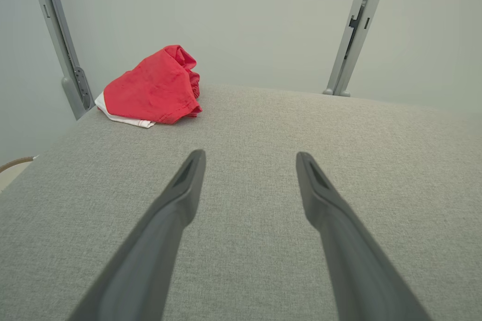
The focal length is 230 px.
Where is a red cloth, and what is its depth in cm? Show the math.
Pixel: (152, 94)
Endpoints: (106, 104), (199, 76)
Span in the image = √((199 - 106)² + (104 - 76)²) = 97 px
Real span ≈ 16.7 cm
Depth = focal length · real span / span in the image = 230 · 16.7 / 97 = 39.6 cm
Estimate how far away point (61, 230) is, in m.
0.221
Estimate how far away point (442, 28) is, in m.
0.737
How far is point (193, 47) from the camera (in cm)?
81.7
